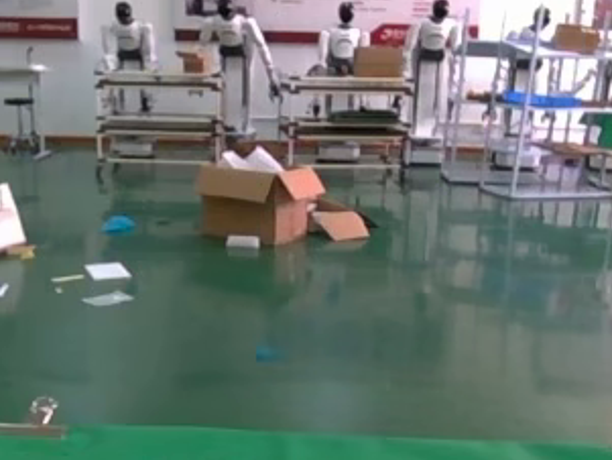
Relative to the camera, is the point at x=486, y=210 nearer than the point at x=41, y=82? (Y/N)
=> Y
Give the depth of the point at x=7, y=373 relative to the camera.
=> 2.83 m
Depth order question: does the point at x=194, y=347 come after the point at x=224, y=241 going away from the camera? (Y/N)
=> N
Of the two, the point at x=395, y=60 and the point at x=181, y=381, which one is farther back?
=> The point at x=395, y=60
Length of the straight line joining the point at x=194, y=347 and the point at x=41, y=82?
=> 4.84 m
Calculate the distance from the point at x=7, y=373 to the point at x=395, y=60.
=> 4.93 m
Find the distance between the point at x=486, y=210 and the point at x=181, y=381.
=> 3.55 m
